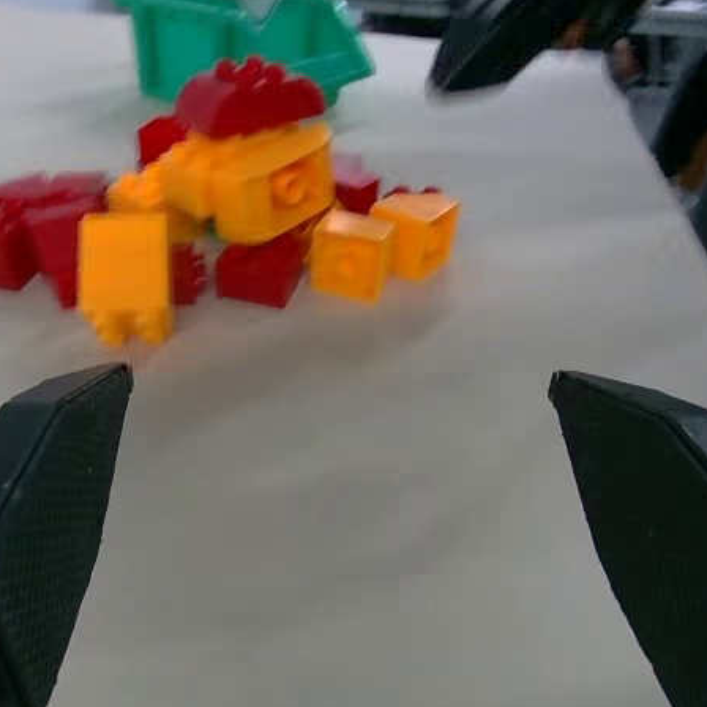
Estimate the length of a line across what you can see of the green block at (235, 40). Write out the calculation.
Actual size ≈ 17.4 cm
Endpoints: (134, 40), (361, 42)
Apparent size = √((361 - 134)² + (42 - 40)²) = 227 px
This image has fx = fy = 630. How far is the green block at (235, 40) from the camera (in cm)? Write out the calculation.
Distance from the camera = focal length · actual size / apparent size = 630 · 17.4 / 227 = 48.3 cm
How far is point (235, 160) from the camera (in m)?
0.237
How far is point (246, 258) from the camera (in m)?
0.251
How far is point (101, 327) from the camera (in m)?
0.225
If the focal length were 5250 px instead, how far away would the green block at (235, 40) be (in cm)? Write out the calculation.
Distance from the camera = focal length · actual size / apparent size = 5250 · 17.4 / 227 = 402.4 cm
